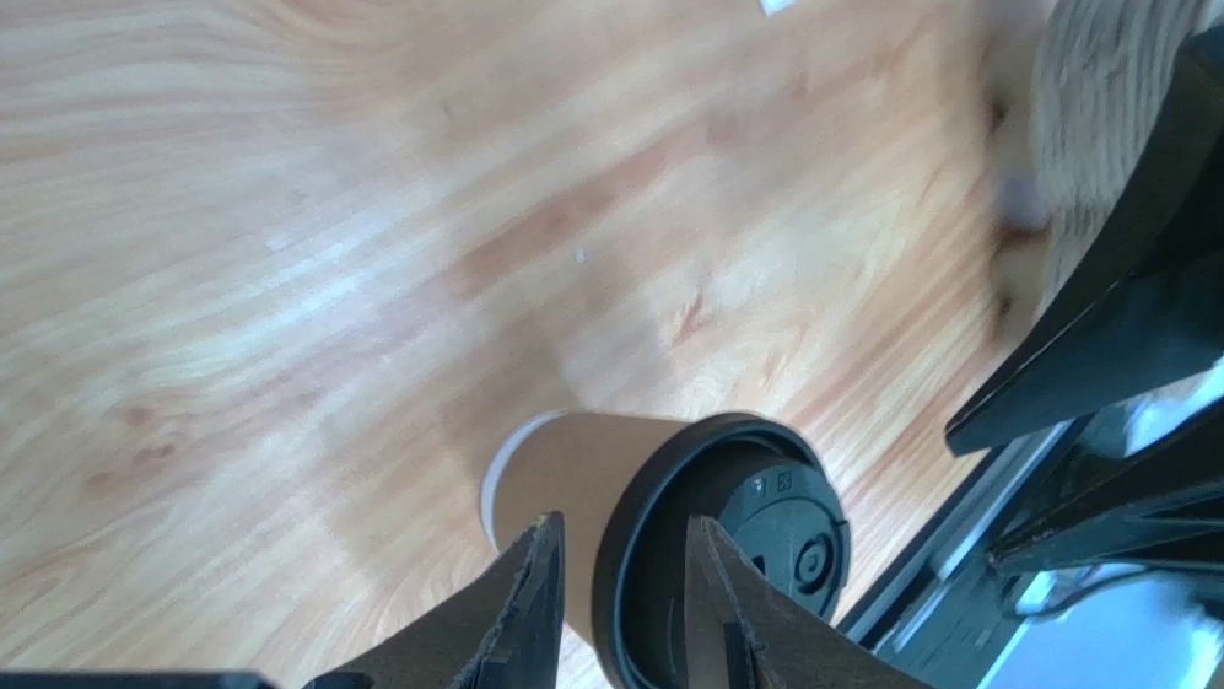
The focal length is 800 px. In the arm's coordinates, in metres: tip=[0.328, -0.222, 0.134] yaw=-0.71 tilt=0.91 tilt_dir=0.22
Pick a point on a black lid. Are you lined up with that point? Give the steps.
Black lid: at (734, 469)
Spot straight below the gripper: (377, 433)
Error right in the picture ≈ 0.060 m
Error up in the picture ≈ 0.000 m
Picture right, in the arm's axes = (cos(yaw), sin(yaw)) = (cos(-0.71), sin(-0.71)) = (0.758, -0.652)
Picture up, in the arm's axes = (-sin(yaw), cos(yaw)) = (0.652, 0.758)
Move = error right × picture right + error up × picture up = 0.060 × (0.758, -0.652) + 0.000 × (0.652, 0.758) = (0.045, -0.039) m
Goal = tip + move = (0.328, -0.222) + (0.045, -0.039) = (0.373, -0.261) m
Length of the move = √(0.045² + (-0.039)²) = 0.060 m
Lined up (within 0.02 m)? 0.060 ≥ 0.02, so no
